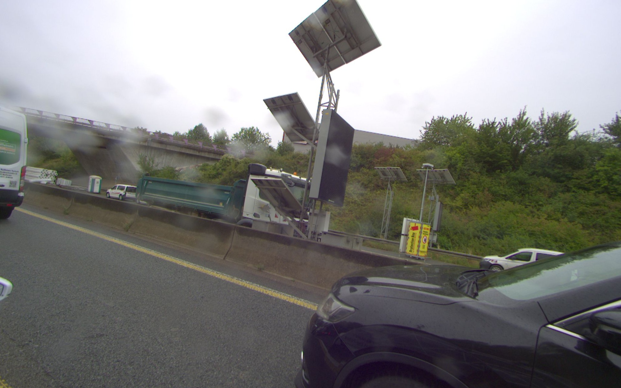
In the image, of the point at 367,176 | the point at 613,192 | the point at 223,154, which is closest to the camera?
the point at 613,192

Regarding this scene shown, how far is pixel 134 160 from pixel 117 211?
45983mm

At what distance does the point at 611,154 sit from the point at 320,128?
3066 centimetres

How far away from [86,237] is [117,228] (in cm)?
208

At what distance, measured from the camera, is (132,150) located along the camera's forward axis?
50.0m

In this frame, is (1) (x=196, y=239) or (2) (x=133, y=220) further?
(2) (x=133, y=220)

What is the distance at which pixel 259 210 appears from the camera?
1149cm

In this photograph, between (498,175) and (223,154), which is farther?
(223,154)

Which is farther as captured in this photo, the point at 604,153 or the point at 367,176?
the point at 367,176

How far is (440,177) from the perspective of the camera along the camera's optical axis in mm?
24467

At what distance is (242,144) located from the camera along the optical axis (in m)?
65.2

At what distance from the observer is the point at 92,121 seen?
48628 mm

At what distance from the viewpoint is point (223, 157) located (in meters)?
47.7

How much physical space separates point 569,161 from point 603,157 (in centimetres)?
227

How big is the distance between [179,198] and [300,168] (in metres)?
31.4

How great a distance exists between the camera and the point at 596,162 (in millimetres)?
27527

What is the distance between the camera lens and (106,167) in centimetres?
5430

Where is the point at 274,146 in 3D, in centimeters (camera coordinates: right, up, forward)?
(-772, 1121, 6631)

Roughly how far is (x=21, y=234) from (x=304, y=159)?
40.3 m

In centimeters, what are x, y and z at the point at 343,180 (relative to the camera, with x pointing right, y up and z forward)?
(81, 54, 832)

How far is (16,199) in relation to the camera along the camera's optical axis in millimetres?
7885

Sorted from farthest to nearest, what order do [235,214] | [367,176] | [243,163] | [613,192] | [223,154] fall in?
[223,154]
[243,163]
[367,176]
[613,192]
[235,214]

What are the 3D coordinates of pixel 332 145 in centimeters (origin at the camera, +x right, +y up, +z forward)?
(49, 132, 758)
